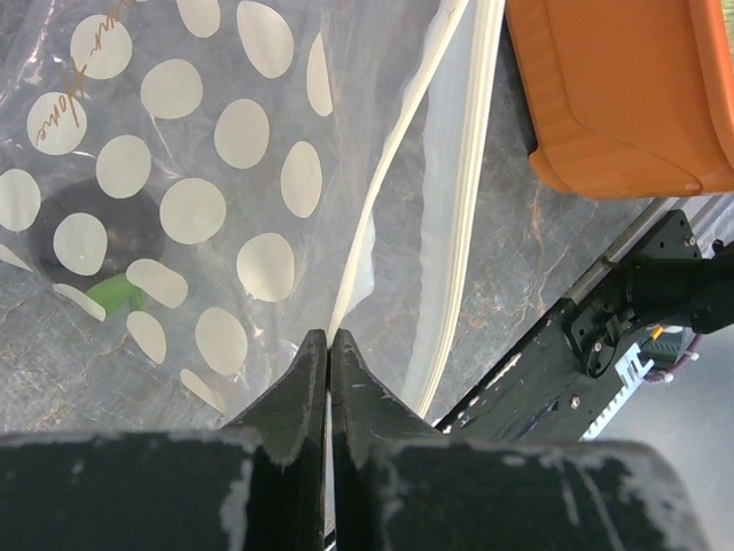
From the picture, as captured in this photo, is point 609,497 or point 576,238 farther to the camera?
point 576,238

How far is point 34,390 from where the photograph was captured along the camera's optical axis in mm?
268

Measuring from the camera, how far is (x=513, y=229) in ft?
1.418

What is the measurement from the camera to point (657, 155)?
1.110 ft

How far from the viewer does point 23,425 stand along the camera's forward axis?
0.871 feet

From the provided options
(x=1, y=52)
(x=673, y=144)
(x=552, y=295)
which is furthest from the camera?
(x=552, y=295)

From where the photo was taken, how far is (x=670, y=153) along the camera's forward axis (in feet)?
1.084

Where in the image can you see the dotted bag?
[186, 208]

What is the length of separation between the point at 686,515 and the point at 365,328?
336 mm

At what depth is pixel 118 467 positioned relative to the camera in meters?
0.031

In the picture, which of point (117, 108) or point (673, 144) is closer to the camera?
point (117, 108)

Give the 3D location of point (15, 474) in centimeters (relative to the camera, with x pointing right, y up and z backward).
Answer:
(-2.3, -1.3, -3.0)

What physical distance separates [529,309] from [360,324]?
0.543ft

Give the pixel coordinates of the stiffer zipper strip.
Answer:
(468, 194)

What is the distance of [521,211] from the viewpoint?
17.18 inches

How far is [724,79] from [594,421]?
1.042ft

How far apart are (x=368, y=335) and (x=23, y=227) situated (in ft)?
0.750

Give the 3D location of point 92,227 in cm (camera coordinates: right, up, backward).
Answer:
(-14.6, 2.5, -25.4)

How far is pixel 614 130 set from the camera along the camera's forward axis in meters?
0.355
